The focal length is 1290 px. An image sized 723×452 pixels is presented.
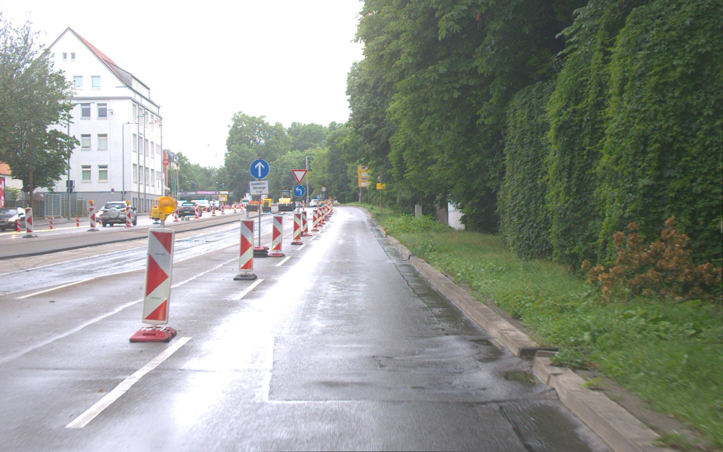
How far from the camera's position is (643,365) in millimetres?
10054

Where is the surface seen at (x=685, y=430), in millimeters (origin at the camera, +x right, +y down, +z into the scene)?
(2079, 1324, 8221)

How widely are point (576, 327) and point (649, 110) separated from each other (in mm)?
5809

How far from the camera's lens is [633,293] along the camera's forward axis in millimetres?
17231

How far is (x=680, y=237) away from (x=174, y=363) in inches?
292

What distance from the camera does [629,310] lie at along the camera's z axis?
15.3 m

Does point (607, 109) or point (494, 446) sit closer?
point (494, 446)

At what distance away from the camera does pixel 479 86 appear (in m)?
34.0

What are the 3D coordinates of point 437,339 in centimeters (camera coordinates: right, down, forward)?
(90, 135, 1489)

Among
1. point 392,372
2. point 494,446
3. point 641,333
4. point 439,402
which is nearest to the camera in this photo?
point 494,446

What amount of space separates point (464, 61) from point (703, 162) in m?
16.1

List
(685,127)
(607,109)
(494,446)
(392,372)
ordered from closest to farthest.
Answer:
(494,446) → (392,372) → (685,127) → (607,109)

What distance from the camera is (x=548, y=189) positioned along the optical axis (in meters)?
29.0

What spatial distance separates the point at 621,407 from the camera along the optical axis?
893cm

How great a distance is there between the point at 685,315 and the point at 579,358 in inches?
153

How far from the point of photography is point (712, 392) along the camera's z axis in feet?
31.1

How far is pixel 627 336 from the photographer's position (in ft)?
42.7

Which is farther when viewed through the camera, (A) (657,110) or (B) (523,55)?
(B) (523,55)

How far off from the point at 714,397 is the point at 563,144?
14437 mm

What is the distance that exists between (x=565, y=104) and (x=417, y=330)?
512 inches

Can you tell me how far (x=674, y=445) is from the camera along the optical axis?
7.32 m

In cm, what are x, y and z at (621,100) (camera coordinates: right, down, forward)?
(425, -195, 2089)

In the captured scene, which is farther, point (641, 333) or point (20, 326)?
point (20, 326)
